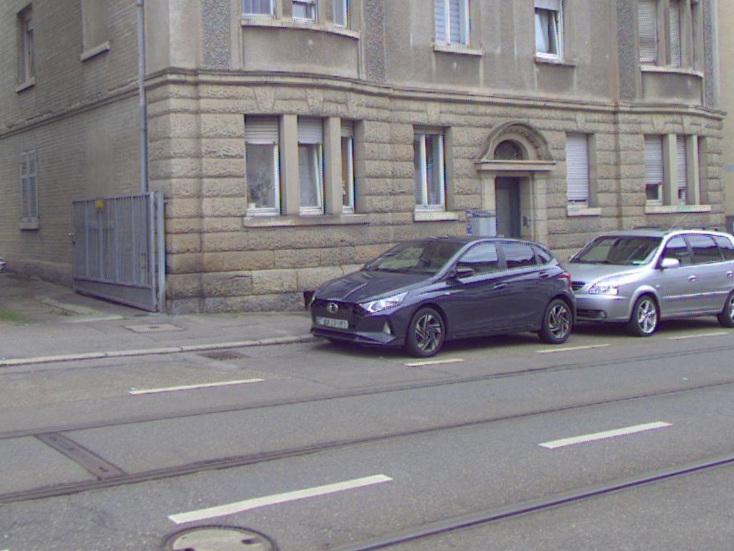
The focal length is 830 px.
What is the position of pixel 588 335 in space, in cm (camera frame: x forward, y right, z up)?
(1262, 304, -78)

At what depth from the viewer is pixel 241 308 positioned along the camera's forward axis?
1336 cm

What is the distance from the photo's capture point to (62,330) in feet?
34.3

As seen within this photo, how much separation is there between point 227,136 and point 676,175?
12.8m

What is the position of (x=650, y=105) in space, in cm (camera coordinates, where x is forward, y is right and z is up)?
(2078, 655, 389)

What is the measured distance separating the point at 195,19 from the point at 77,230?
16.5ft

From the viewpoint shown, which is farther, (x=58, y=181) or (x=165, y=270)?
(x=58, y=181)

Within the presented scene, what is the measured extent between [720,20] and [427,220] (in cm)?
1446

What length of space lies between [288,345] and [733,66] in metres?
20.1

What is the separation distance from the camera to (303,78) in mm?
13873

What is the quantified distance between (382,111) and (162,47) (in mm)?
4538

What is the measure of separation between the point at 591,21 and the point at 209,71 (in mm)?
10600

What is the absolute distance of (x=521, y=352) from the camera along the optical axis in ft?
35.1

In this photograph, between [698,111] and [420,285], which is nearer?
[420,285]

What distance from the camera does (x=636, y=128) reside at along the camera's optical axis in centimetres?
2082

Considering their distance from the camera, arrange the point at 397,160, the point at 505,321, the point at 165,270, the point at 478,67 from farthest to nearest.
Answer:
the point at 478,67
the point at 397,160
the point at 165,270
the point at 505,321

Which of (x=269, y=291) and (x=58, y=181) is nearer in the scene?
(x=269, y=291)

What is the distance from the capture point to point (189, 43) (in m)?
13.0

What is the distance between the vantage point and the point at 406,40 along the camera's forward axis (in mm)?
16182

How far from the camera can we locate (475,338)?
1193 cm

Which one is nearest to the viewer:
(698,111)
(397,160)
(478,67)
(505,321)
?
(505,321)

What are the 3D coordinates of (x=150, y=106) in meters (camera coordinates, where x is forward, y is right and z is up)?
(13.11, -3.52, 2.64)

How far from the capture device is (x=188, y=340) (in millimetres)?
10540
